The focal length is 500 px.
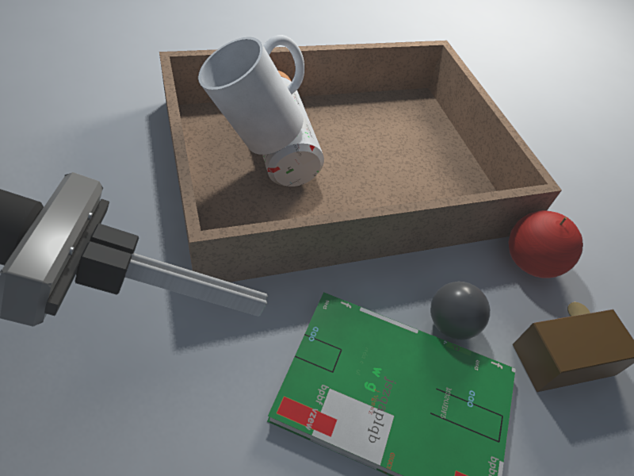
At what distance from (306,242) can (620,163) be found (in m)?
0.510

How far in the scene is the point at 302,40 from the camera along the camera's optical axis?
0.807 m

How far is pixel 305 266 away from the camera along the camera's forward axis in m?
0.522

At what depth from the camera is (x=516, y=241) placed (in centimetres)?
53.7

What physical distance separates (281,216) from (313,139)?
0.313ft

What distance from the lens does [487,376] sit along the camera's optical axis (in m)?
0.461

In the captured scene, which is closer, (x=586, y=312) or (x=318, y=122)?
(x=586, y=312)

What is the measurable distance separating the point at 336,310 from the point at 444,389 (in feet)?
0.399

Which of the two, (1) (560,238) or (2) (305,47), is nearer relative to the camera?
(1) (560,238)

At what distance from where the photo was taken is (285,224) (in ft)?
1.526

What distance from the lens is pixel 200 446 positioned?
40.6 cm

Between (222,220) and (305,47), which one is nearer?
(222,220)

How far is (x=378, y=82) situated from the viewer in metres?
0.727

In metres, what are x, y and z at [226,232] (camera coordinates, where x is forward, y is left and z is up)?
(0.451, 0.083, 0.005)

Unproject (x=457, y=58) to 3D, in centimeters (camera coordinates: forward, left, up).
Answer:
(68.8, -19.5, 24.9)

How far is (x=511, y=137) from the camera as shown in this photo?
0.595 m

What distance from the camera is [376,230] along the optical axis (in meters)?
0.506

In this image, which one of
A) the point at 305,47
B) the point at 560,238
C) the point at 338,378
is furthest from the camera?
the point at 305,47

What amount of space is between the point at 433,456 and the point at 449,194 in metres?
0.324

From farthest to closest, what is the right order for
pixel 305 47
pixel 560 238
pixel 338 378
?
pixel 305 47 → pixel 560 238 → pixel 338 378

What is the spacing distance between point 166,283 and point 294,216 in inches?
10.25

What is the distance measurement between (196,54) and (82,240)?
38.3cm

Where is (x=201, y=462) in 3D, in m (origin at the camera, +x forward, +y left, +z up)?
(0.399, 0.093, -0.181)
